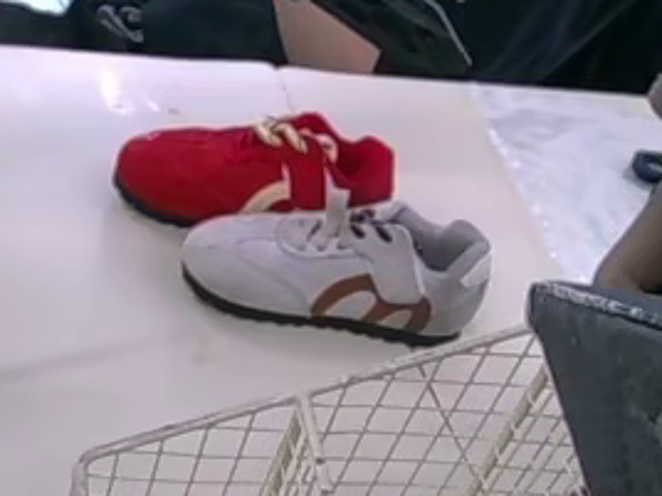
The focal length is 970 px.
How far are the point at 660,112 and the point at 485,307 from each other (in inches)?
14.82

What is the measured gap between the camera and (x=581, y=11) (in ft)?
3.358

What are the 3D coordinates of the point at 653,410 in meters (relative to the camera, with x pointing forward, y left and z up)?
(0.085, -0.026, -0.013)

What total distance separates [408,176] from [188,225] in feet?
0.599

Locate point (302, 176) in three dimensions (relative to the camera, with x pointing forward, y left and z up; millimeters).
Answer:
(566, 18, 42)

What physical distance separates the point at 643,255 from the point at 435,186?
1.442 feet

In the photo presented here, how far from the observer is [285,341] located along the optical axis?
527 millimetres

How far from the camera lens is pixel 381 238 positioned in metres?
0.525

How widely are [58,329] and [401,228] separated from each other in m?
0.189

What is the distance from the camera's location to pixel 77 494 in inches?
11.18

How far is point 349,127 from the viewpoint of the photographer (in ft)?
2.372

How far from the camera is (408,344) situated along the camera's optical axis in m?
0.552

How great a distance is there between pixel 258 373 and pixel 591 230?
0.994 ft

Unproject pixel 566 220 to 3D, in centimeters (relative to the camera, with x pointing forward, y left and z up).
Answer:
(70.3, -15.8, 1.8)

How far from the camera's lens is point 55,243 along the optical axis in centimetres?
53.4

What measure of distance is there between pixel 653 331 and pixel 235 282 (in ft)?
1.432

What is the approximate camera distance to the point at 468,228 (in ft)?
1.784

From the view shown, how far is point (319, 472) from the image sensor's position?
276 millimetres
